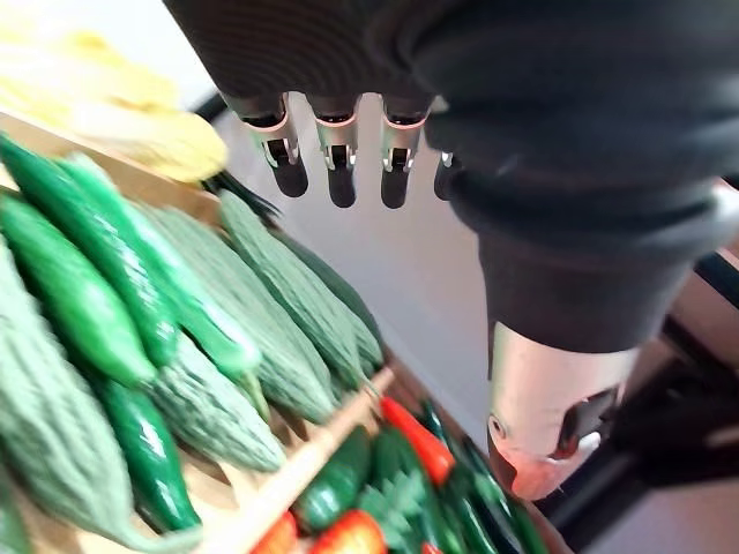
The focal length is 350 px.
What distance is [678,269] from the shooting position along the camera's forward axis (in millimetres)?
63

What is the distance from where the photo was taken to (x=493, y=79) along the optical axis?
51 millimetres

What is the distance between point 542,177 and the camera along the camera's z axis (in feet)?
0.183

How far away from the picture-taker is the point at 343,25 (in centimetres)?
6.1

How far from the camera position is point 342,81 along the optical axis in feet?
0.246

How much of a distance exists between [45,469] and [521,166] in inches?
7.93

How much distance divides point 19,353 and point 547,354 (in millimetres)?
202

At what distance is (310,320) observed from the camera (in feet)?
1.341

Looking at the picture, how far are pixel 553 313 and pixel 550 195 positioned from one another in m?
0.029

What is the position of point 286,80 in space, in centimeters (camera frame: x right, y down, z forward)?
(-2.0, -4.6, 7.7)

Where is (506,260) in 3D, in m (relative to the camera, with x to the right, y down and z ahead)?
(0.027, -0.006, 0.074)

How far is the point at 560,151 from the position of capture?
0.052 metres

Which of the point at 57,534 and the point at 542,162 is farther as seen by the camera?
the point at 57,534

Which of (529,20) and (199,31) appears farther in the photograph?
(199,31)

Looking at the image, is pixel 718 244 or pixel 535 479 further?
pixel 535 479

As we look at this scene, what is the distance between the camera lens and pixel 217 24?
0.066m

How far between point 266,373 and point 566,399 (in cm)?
26.3

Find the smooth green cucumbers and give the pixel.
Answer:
(82, 289)
